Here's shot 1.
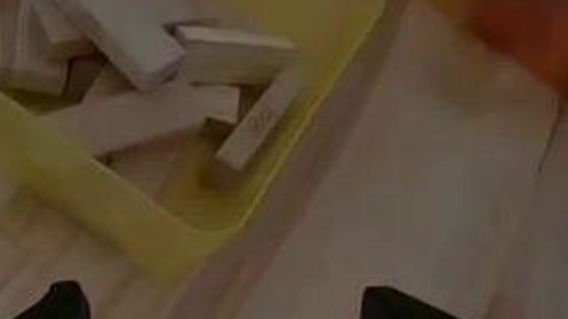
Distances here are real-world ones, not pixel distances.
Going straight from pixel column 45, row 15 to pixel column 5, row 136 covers 6.5 centimetres.
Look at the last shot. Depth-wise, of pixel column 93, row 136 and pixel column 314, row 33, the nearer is pixel column 93, row 136.
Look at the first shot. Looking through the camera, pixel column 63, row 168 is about 25.5 centimetres away.
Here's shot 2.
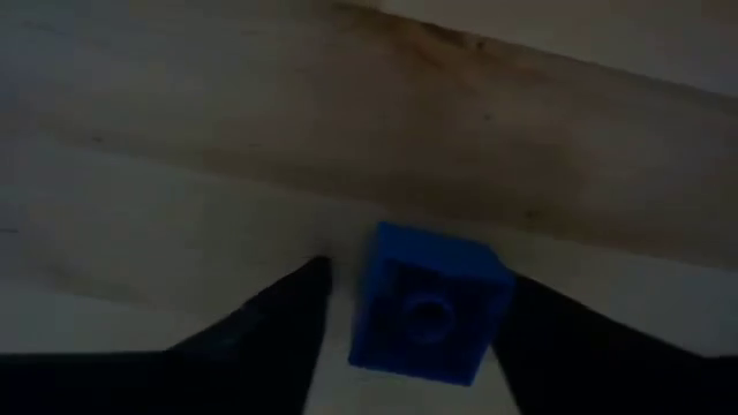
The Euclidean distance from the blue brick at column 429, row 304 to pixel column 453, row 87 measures 5.0 centimetres.
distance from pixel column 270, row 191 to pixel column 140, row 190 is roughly 3.2 centimetres
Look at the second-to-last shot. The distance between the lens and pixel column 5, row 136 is 25.9 centimetres.
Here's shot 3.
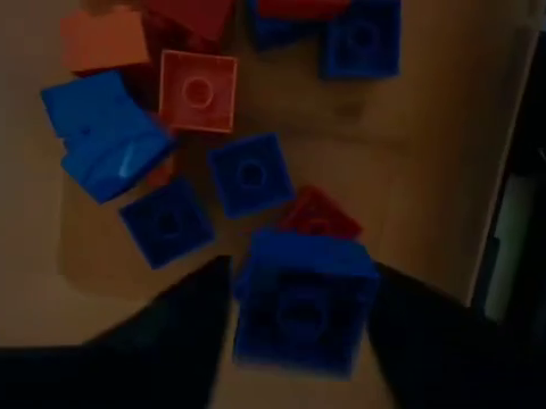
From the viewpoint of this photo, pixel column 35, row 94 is 17.0 centimetres away.
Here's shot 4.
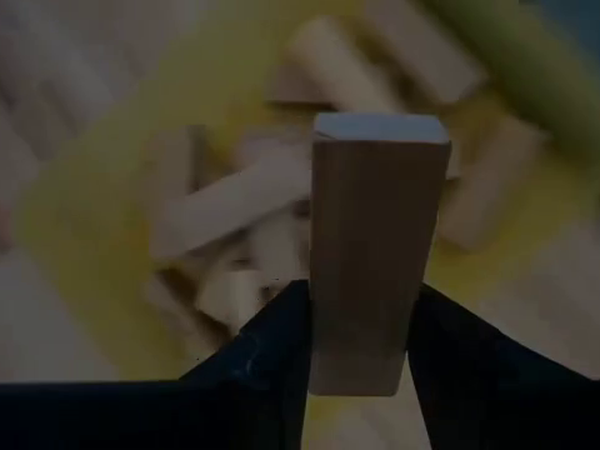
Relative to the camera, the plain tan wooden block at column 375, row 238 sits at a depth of 8.0 centimetres.
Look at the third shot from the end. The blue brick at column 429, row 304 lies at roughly 8.5 centimetres from the camera.
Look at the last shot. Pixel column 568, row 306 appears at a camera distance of 22.0 centimetres.
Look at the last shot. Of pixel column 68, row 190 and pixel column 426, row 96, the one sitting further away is pixel column 68, row 190.
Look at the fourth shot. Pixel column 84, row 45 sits 28.5 centimetres from the camera.
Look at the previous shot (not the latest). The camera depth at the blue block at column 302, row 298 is 9.5 centimetres.
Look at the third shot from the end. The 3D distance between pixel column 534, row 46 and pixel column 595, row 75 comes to 1.6 centimetres.
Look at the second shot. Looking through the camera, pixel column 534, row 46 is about 8.2 centimetres away.
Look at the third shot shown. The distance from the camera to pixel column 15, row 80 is 16.9 centimetres.
